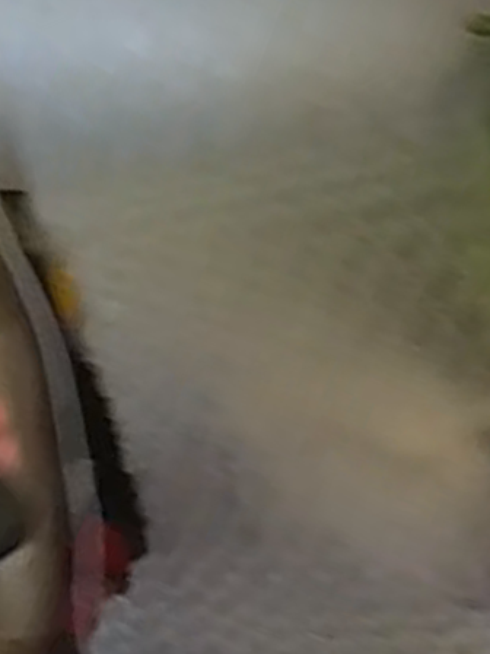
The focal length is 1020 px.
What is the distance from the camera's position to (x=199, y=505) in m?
0.756

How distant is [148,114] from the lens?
77.4 cm

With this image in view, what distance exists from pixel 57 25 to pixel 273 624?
1.508 feet

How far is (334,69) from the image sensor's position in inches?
30.60

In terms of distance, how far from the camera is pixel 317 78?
0.774 m

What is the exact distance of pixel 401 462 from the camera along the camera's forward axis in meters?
0.733

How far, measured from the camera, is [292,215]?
73.5 cm

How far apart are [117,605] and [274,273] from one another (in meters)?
0.263

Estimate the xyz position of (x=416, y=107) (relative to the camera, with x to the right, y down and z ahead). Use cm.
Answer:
(12.0, -15.3, 75.8)

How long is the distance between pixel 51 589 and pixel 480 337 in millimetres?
739

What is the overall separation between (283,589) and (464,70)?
0.390 m

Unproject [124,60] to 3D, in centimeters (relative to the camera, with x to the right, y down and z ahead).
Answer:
(-9.1, -19.6, 78.0)

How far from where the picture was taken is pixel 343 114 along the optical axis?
2.495 feet

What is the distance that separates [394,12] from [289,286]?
0.226 m

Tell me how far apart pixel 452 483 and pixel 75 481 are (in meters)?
0.700

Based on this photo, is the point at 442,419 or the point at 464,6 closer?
the point at 442,419

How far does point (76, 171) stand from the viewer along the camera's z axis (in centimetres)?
76.5

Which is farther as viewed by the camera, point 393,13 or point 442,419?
point 393,13

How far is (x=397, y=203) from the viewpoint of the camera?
0.726m

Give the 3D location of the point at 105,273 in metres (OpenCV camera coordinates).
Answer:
(-0.098, -0.037, 0.717)
